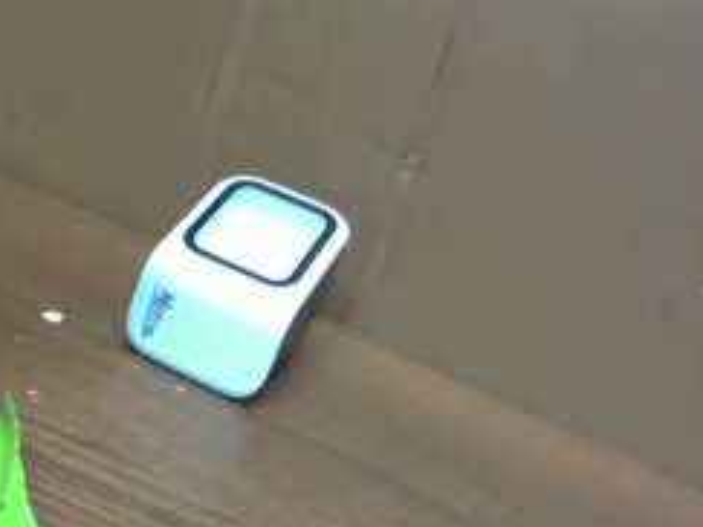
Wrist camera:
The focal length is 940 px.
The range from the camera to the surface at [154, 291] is 513 millimetres.
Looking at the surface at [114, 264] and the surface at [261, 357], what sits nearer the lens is the surface at [261, 357].
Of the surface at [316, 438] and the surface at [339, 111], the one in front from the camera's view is the surface at [316, 438].
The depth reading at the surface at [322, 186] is 657 millimetres.
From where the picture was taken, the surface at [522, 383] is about 647 millimetres away.
